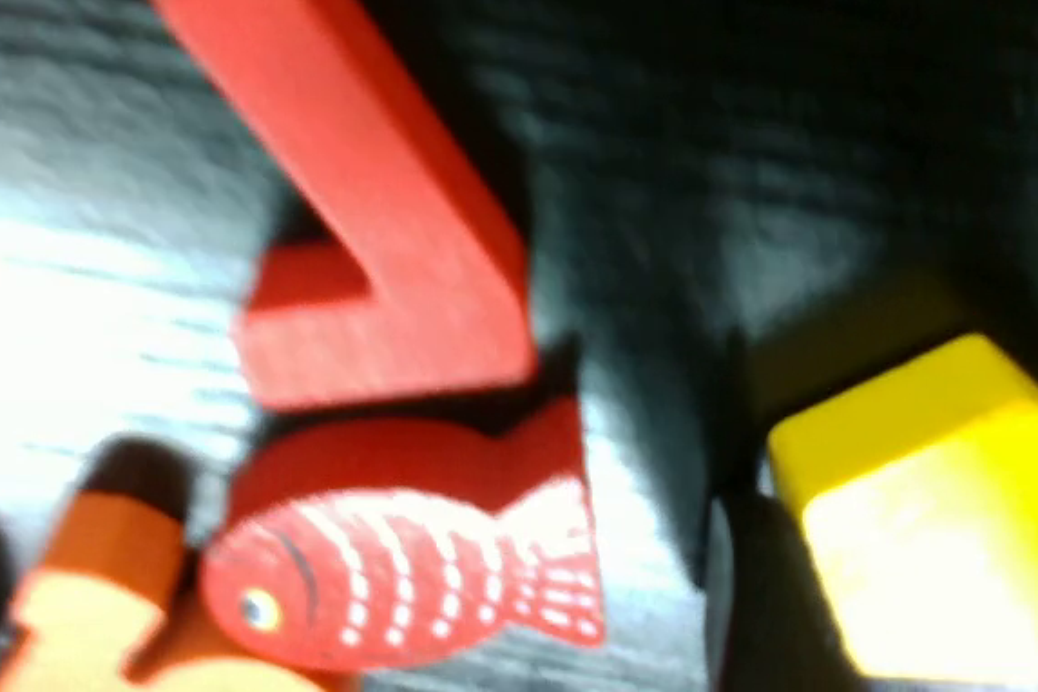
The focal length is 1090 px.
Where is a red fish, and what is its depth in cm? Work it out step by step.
Position in the image: (410, 566)
Endpoints: (199, 563), (592, 518)
Size in the image = sqrt((592 - 199)^2 + (563 - 518)^2) = 396 px
True size ≈ 3.9 cm
Depth = focal length * true size / size in the image = 1090 * 3.9 / 396 = 10.7 cm
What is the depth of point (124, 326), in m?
0.107
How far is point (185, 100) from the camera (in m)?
0.095
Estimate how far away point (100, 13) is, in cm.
9.1
